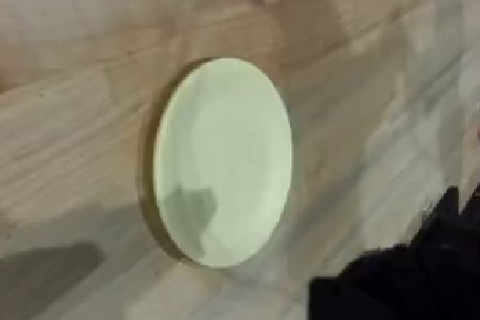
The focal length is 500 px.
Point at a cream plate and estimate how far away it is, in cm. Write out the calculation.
Position in the image: (222, 153)
Endpoints: (222, 58), (222, 266)
Span in the image = 266 − 58 = 208 px
Real span ≈ 11.5 cm
Depth = focal length × real span ÷ span in the image = 500 × 11.5 ÷ 208 = 27.6 cm
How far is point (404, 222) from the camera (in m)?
0.551
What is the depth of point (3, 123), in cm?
18.2
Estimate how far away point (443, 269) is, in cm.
17.3
